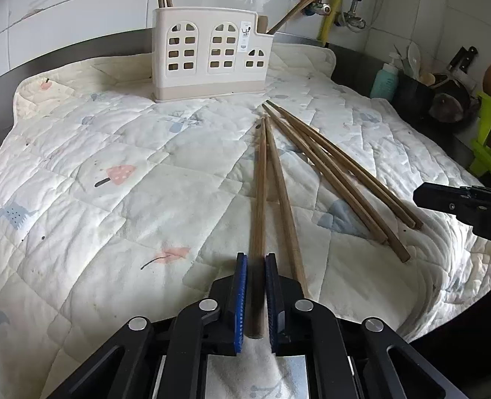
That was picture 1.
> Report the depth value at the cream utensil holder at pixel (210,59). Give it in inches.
11.3 inches
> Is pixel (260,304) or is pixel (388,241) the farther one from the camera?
pixel (388,241)
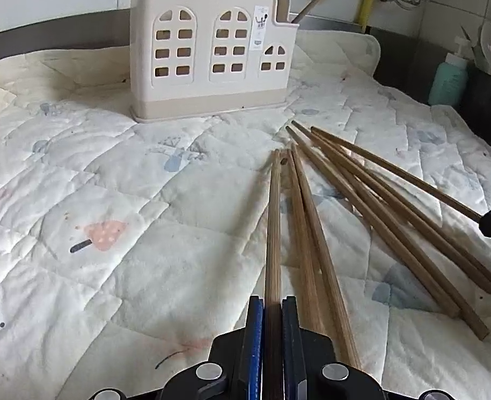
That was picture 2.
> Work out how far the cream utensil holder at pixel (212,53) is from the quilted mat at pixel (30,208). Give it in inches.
9.1 inches
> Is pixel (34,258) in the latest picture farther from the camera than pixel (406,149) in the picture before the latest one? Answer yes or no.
no
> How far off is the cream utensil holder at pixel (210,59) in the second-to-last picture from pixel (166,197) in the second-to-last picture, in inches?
9.4 inches
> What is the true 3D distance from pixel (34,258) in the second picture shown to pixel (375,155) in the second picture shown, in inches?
12.1 inches
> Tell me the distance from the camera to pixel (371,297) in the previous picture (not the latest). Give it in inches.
4.5 inches
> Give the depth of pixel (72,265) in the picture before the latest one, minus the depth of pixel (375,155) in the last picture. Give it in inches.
-8.2 inches
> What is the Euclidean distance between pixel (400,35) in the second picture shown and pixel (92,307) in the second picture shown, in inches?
28.8 inches
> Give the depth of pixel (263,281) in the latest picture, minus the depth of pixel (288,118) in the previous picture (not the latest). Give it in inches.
-4.1 inches
